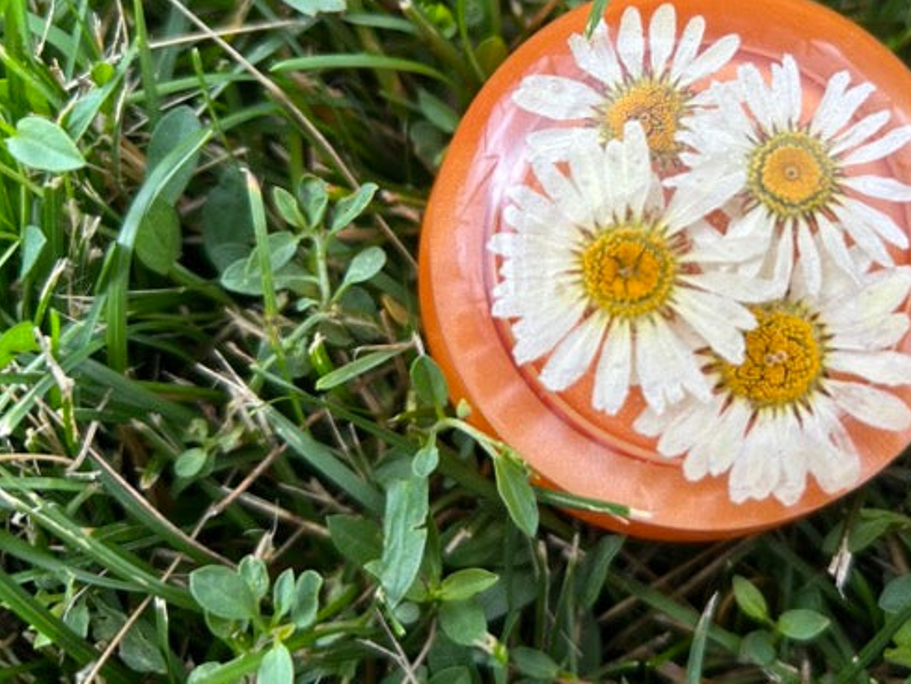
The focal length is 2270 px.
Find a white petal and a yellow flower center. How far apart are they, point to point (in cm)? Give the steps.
White petal: at (876, 366), depth ≈ 30.7 cm
Yellow flower center: at (777, 358), depth ≈ 30.5 cm
Gap across the image ≈ 1.4 cm
Depth gap = 30.7 - 30.5 = 0.2 cm
Straight-line distance = √(gap across the image² + depth gap²) = √(1.4² + 0.2²) = 1.4 cm
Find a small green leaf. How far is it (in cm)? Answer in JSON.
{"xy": [403, 537], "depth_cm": 29.8}
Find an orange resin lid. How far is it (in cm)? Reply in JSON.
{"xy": [699, 259], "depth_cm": 30.2}
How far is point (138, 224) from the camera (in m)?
0.323
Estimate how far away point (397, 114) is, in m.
0.354
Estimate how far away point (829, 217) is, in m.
0.305
